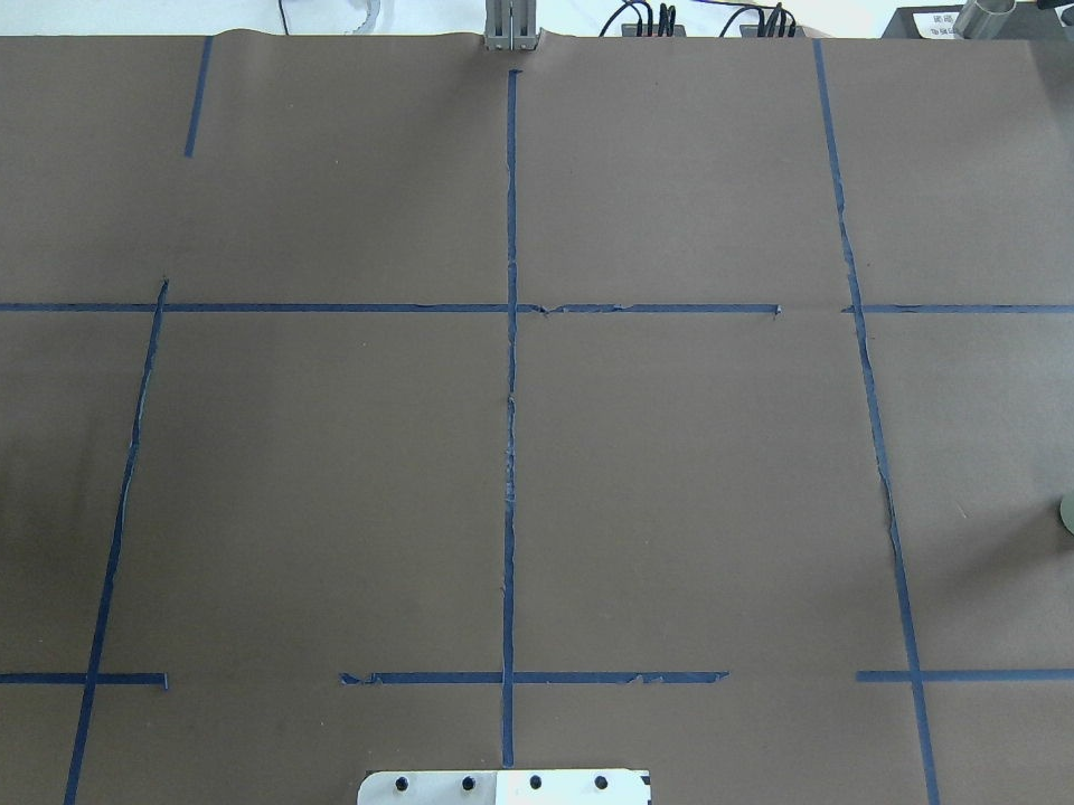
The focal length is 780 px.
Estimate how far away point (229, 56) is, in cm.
101.3
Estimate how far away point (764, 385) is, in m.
0.86
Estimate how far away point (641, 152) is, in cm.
97.8
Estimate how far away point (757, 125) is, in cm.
99.2
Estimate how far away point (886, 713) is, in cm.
75.0
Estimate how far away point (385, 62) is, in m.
1.02
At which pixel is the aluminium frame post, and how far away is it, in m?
(509, 25), 0.990 m
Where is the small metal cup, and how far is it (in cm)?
(978, 20), 107.4 cm
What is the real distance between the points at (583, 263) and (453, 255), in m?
0.15
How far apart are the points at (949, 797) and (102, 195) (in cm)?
112.5
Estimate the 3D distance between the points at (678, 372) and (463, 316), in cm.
25.3
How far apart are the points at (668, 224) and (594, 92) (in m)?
0.22
